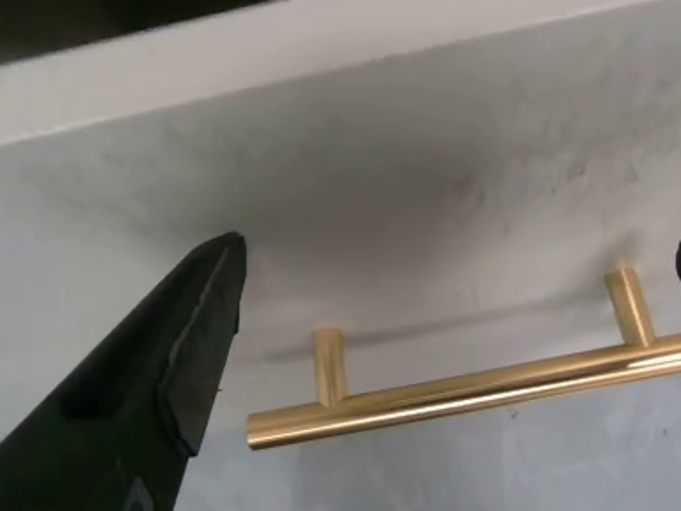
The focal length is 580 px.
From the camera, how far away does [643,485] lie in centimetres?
53.2

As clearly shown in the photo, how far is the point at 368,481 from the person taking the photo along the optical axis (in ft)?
2.009

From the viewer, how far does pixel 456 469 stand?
587 mm

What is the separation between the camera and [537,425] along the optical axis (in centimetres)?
57.5

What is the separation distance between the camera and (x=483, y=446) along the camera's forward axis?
58.5 centimetres

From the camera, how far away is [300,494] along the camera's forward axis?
2.067 ft

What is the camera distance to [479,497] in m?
0.573
